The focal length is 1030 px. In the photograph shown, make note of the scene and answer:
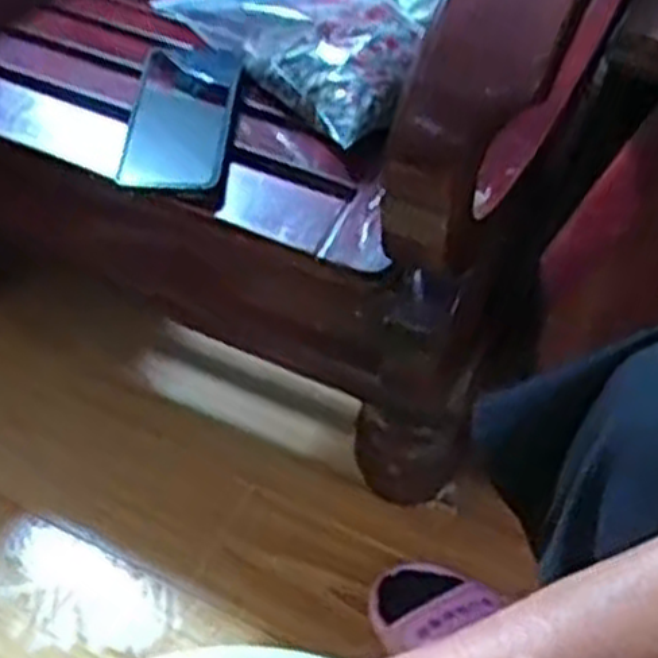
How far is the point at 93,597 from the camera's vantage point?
87.4cm

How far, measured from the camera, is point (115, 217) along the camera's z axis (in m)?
0.84

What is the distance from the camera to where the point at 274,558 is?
910 mm

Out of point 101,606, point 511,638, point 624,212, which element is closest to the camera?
point 511,638

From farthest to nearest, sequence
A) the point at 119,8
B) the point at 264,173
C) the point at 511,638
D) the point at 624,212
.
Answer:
1. the point at 119,8
2. the point at 264,173
3. the point at 624,212
4. the point at 511,638

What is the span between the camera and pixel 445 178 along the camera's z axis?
612 mm

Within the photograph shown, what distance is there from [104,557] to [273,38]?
0.46 m

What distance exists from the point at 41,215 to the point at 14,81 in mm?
119

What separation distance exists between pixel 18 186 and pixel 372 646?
1.626ft

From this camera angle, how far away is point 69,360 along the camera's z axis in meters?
1.06

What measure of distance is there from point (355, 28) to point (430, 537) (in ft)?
1.49

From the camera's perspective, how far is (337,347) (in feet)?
2.71

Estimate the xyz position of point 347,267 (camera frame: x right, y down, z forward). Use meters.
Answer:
(0.013, -0.043, 0.734)

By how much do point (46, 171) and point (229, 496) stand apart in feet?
1.08

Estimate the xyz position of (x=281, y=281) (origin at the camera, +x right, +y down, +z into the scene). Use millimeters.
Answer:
(-37, -37, 798)

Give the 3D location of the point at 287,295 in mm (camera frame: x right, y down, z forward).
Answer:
(-32, -26, 812)

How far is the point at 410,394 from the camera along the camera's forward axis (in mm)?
818

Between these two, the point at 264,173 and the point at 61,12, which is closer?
the point at 264,173

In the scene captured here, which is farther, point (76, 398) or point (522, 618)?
point (76, 398)

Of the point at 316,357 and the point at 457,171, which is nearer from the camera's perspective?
the point at 457,171

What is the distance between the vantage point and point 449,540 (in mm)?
949

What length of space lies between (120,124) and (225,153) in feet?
0.32

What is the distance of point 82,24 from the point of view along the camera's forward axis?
943 mm
